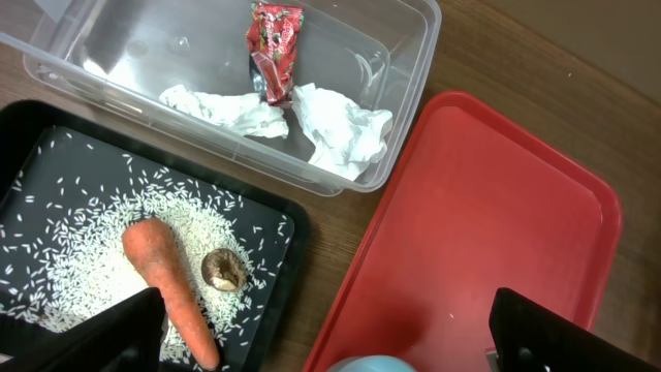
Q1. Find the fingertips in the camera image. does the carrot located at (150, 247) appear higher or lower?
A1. Higher

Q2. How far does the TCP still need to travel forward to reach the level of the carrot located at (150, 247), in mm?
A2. 155 mm

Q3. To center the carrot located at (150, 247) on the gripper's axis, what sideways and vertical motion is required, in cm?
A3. Left 15.0 cm and down 9.5 cm

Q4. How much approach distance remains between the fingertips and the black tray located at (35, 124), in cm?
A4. 21.6 cm

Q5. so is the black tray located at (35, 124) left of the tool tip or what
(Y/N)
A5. Y

